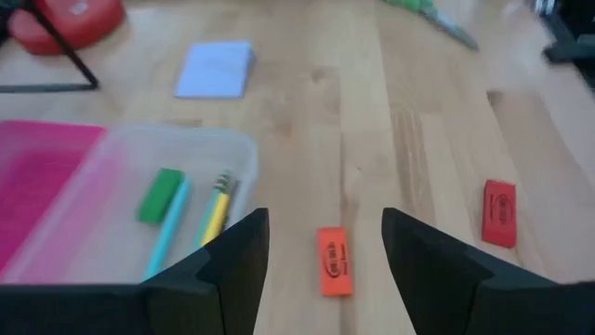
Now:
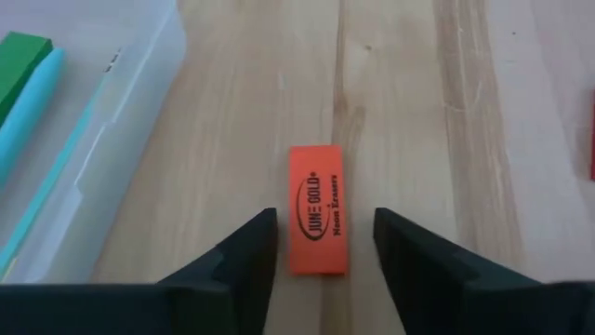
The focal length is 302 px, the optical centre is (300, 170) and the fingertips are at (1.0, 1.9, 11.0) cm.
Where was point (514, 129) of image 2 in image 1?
[440, 214]
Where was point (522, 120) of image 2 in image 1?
[444, 208]
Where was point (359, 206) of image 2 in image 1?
[357, 259]
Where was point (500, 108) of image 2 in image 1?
[432, 202]
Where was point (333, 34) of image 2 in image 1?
[338, 161]
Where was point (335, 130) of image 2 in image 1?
[341, 218]
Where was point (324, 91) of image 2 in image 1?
[334, 197]
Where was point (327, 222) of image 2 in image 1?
[340, 268]
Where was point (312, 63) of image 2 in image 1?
[327, 179]
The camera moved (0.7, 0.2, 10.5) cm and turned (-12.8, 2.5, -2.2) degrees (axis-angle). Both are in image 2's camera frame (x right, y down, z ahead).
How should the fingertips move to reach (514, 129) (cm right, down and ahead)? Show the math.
Match in image 1: (440, 214)
Lens distortion: small
Without the rotation = (440, 214) rotated by (12.8, -2.5, 2.2) degrees = (423, 151)
Disparity in x = 423 - 514 = -91 px
Pixels from centre = 423 - 300 = 123 px
Depth = (focal length * move right - pixels from centre * move ahead) / disparity = (302 * 0.7 - 123 * 10.5) / (-91) = (211.4 - 1291.5) / (-91) = -1080.1 / (-91) = 11.9 cm
Right of the camera ~ 8.6 cm
Down from the camera ~ -1.6 cm
Offset = (right, down, depth) - fingertips = (8.6, -1.6, 11.9) - (1.0, 1.9, 11.0) = (7.6, -3.5, 0.9) cm
Is that point where the fingertips would close? no
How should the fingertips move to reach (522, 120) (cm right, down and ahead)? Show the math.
Match in image 1: (444, 208)
Lens distortion: small
Without the rotation = (444, 208) rotated by (12.8, -2.5, 2.2) degrees = (427, 145)
Disparity in x = 427 - 522 = -95 px
Pixels from centre = 427 - 300 = 127 px
Depth = (focal length * move right - pixels from centre * move ahead) / disparity = (302 * 0.7 - 127 * 10.5) / (-95) = (211.4 - 1333.5) / (-95) = -1122.1 / (-95) = 11.8 cm
Right of the camera = (x - centre x) * depth / focal length = (522 - 300) * 11.8 / 302 = 8.7 cm
Down from the camera = (y - centre y) * depth / focal length = (120 - 170) * 11.8 / 302 = -2.0 cm
Offset = (right, down, depth) - fingertips = (8.7, -2.0, 11.8) - (1.0, 1.9, 11.0) = (7.7, -3.9, 0.8) cm
Is that point where the fingertips would close? no
